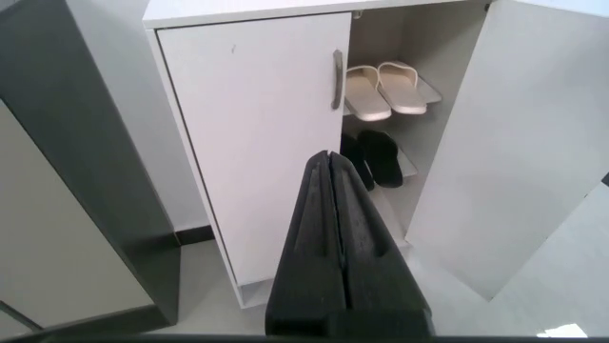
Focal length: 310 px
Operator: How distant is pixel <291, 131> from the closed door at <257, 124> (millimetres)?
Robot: 60 millimetres
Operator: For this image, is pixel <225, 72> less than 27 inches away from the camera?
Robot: yes
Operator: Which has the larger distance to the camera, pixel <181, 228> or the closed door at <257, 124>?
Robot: pixel <181, 228>
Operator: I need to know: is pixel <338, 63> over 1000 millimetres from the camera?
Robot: no
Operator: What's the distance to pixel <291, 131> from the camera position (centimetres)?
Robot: 52.1 centimetres
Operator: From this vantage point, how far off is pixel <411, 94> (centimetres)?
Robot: 61.3 centimetres
